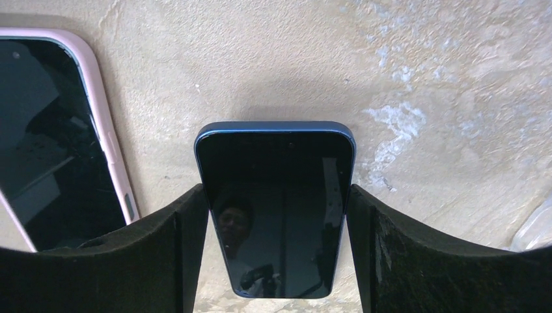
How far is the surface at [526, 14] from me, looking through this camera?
About 12.2 centimetres from the camera.
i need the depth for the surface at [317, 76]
I'd say 13.8 centimetres.
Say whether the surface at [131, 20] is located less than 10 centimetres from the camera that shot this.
Nope
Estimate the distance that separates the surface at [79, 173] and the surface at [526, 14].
It's about 23.3 centimetres.
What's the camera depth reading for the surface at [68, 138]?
About 14.5 centimetres from the camera.
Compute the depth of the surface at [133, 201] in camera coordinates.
17.3 centimetres or so.
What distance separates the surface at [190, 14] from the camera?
It's roughly 12.7 centimetres from the lens.
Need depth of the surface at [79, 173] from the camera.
The surface at [79, 173] sits about 15.6 centimetres away.
